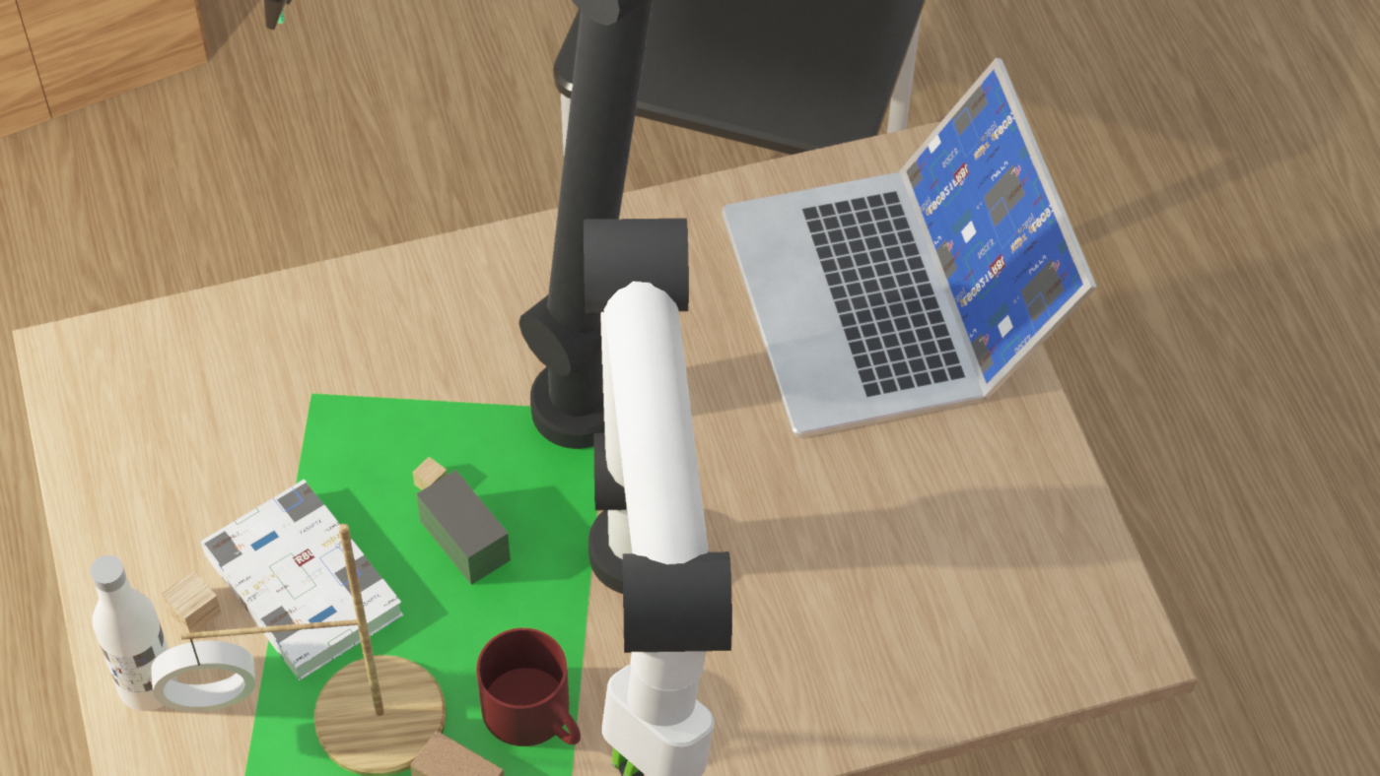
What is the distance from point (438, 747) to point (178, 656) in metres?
0.265

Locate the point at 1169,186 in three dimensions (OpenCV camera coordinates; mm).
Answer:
(729, -306, 3824)

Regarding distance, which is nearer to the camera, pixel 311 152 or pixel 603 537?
pixel 603 537

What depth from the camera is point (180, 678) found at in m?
2.520

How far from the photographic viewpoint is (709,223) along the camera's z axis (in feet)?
9.348

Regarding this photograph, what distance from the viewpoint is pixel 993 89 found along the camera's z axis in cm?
275.1

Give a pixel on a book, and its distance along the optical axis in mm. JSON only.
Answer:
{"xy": [299, 577], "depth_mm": 2553}

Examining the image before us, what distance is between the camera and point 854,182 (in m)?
2.869

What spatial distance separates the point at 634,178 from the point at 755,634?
1393 mm

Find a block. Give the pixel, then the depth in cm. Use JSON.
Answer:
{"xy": [428, 474], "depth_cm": 262.8}

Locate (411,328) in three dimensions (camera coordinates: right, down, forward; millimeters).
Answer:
(-306, -65, 2762)

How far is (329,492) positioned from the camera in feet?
8.670

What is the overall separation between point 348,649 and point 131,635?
244 millimetres

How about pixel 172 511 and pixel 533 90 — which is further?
pixel 533 90

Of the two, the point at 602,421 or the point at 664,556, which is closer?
the point at 664,556

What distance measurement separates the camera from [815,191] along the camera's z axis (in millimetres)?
2861

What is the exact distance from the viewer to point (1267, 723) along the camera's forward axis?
332.1 centimetres

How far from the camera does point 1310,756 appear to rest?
3295mm

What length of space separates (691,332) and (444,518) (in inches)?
14.84
